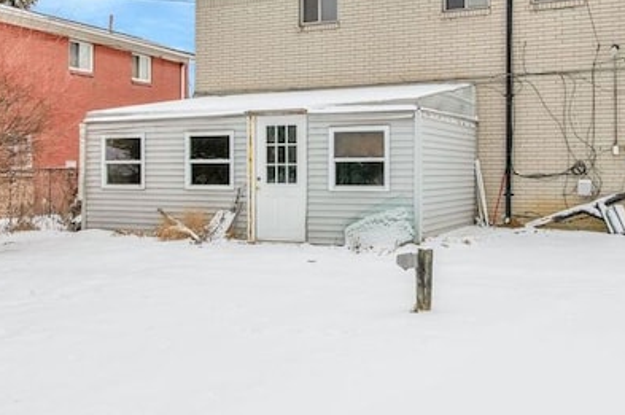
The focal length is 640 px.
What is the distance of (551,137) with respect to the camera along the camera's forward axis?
12.5 m

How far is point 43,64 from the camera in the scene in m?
19.2

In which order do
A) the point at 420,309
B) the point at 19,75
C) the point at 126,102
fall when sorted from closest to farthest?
the point at 420,309, the point at 19,75, the point at 126,102

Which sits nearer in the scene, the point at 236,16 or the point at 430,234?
the point at 430,234

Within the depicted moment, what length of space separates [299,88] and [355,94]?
2814 mm

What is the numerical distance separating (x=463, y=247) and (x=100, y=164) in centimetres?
780

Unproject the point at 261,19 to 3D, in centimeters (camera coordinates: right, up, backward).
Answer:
(-121, 449, -1525)

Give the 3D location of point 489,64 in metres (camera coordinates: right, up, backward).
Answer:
(3.67, 2.98, -12.99)

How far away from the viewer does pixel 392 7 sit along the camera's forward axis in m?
13.8

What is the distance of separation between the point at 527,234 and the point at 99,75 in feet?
52.7

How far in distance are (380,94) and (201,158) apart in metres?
3.71

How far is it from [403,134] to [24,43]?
1122 cm

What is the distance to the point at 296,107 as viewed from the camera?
1157 cm

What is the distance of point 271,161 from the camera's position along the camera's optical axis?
1195cm

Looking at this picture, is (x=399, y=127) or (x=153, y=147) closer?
(x=399, y=127)

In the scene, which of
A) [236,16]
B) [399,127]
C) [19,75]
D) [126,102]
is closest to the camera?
[399,127]

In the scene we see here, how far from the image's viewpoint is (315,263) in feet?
30.9

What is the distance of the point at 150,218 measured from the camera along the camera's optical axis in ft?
43.5

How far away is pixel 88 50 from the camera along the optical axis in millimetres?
21834

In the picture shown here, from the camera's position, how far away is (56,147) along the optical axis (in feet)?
63.4

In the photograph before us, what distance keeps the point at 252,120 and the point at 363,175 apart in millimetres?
2397

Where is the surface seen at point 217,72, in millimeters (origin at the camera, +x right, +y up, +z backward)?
(-2352, 3362, -15987)

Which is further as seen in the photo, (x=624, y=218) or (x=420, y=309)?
(x=624, y=218)
